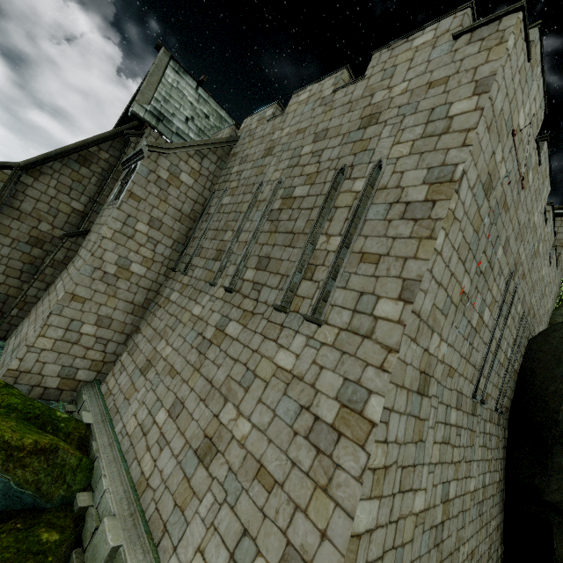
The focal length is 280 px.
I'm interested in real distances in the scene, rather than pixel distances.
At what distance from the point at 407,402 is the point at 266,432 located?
2283mm

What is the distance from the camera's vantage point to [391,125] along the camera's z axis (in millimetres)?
6031

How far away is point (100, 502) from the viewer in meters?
5.60

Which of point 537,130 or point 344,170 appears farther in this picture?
point 537,130

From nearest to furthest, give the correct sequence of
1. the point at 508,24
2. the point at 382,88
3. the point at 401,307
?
the point at 401,307 < the point at 508,24 < the point at 382,88

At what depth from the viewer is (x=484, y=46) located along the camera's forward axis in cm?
522

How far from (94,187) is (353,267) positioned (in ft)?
41.4

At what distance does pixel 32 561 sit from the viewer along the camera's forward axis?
4520mm

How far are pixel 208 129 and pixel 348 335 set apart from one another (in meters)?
16.2

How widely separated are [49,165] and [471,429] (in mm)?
17026

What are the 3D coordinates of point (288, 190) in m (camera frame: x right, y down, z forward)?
(0.20, -2.49, 7.71)

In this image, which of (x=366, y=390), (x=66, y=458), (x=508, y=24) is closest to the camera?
(x=366, y=390)

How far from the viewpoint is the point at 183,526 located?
4.55 meters

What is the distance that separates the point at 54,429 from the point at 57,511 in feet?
6.40

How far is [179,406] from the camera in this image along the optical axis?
6.23 metres

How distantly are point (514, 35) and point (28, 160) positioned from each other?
1484 centimetres

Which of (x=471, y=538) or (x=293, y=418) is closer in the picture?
(x=293, y=418)

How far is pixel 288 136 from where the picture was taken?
898cm

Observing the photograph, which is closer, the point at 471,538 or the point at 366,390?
the point at 366,390

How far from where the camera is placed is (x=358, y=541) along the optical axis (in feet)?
10.8

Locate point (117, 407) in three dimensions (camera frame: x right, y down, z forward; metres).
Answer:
(-4.52, 3.48, 7.76)

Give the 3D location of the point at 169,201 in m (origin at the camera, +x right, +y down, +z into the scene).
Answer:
(-4.25, -3.05, 10.66)

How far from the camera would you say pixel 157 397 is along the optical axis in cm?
693
